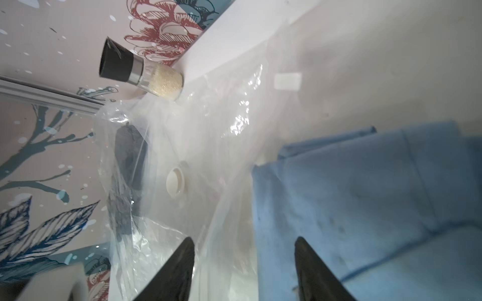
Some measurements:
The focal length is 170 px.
Seen from the wrist camera, the round white valve cap seen at (175, 181) is offset from the fingertips by 5.0in left.
Projected onto the approach axis, the distance from the fingertips to the round white valve cap seen at (175, 181) comes to 7.9in.
